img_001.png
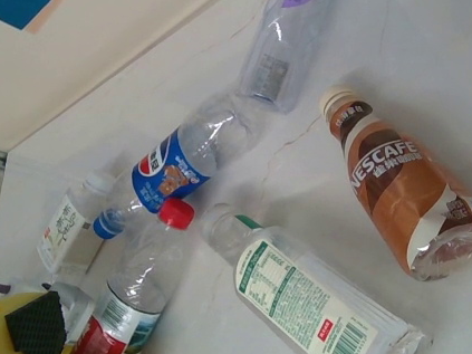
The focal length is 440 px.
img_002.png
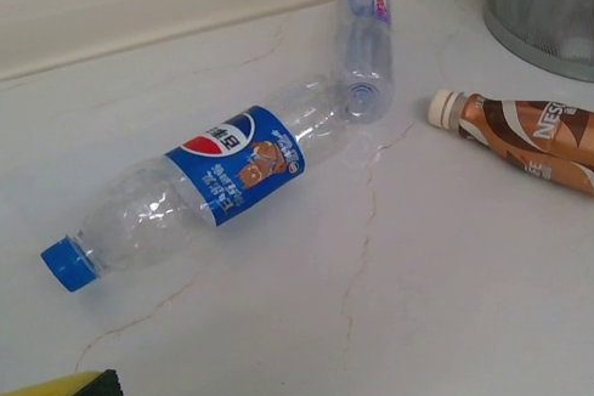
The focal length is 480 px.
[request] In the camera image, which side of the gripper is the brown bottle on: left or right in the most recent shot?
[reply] right
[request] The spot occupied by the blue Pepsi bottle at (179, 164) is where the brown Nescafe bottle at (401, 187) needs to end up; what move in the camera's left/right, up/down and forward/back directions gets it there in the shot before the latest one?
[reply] left by 16.5 cm, up by 1.1 cm and forward by 15.9 cm
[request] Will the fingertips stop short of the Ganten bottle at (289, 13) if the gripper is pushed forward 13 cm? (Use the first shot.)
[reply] yes
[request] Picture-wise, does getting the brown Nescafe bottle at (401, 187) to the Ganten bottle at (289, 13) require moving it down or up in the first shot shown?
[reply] up
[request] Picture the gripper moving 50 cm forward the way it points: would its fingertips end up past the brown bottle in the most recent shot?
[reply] yes
